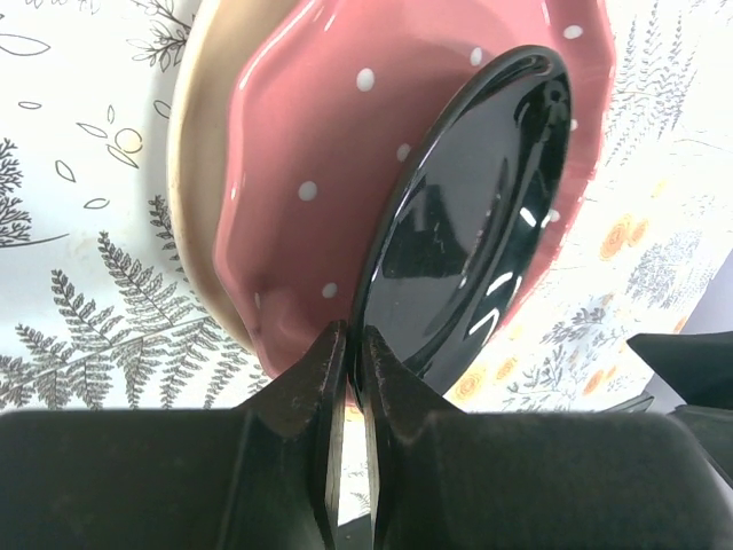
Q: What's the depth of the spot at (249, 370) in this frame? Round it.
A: The depth is 20 cm.
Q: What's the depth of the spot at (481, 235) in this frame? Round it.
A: The depth is 20 cm.
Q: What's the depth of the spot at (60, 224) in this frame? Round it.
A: The depth is 13 cm.
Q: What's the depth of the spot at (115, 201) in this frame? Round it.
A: The depth is 14 cm.
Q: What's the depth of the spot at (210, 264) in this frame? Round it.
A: The depth is 14 cm.
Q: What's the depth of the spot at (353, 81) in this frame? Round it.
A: The depth is 14 cm.
